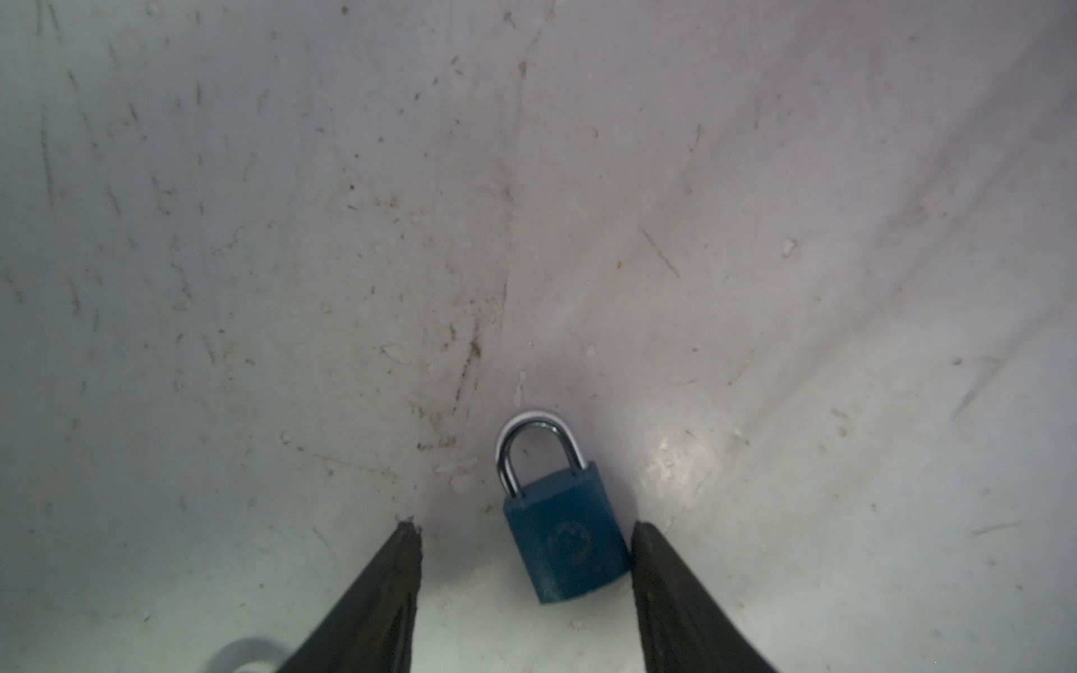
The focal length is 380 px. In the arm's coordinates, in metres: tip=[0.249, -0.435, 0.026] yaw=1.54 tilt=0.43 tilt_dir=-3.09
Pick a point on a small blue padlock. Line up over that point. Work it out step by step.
Small blue padlock: at (561, 540)
Going straight down, the gripper lands at: (525, 550)
Error right in the image ≈ 0.009 m
Error up in the image ≈ 0.004 m
Image right, in the arm's axes = (cos(yaw), sin(yaw)) = (cos(1.54), sin(1.54)) = (0.031, 1.000)
Image up, in the arm's axes = (-sin(yaw), cos(yaw)) = (-1.000, 0.031)
Move = error right · image right + error up · image up = 0.009 · (0.031, 1.000) + 0.004 · (-1.000, 0.031) = (-0.004, 0.009) m
Goal = tip + move = (0.249, -0.435) + (-0.004, 0.009) = (0.245, -0.426) m
Distance to move = √((-0.004)² + 0.009²) = 0.010 m
Lined up already (within 0.02 m)? 0.010 < 0.02, so yes
